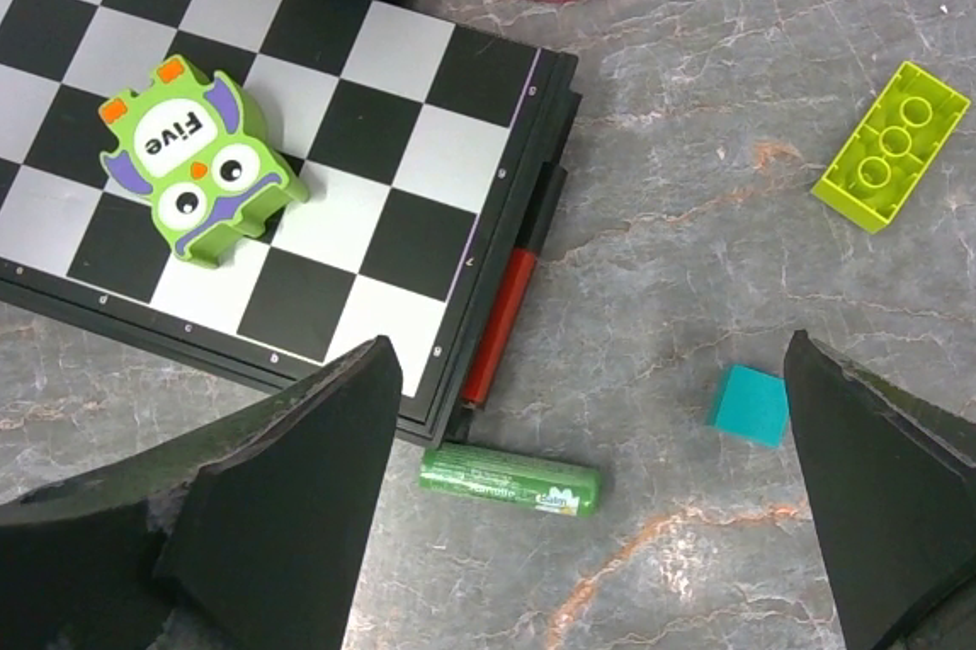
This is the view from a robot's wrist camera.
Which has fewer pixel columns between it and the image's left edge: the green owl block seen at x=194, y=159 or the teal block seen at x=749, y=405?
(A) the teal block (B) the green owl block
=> B
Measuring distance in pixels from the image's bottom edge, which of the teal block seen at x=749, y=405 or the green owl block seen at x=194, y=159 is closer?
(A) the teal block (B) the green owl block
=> A
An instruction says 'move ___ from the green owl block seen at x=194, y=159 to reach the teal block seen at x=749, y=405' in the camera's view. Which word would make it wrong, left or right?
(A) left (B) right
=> A
